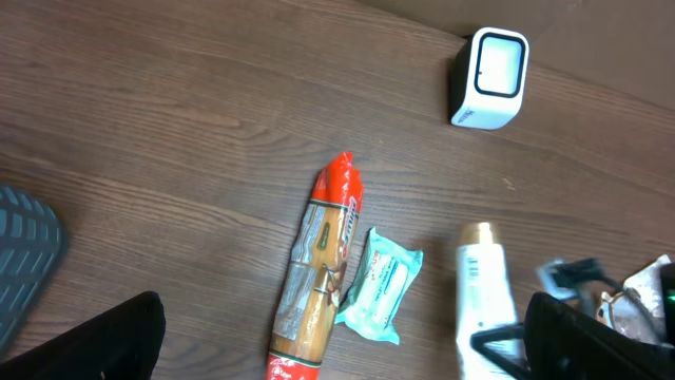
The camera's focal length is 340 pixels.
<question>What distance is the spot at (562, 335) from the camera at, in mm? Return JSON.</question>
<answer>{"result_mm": 72}</answer>
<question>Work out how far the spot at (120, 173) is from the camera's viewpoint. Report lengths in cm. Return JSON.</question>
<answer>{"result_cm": 42.6}</answer>
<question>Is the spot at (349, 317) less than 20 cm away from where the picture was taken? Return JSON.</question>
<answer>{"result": false}</answer>
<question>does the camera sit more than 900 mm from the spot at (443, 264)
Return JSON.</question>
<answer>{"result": false}</answer>
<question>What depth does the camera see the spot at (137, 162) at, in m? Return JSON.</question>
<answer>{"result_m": 0.433}</answer>
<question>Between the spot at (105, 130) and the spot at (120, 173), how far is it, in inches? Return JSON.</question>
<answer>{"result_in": 2.4}</answer>
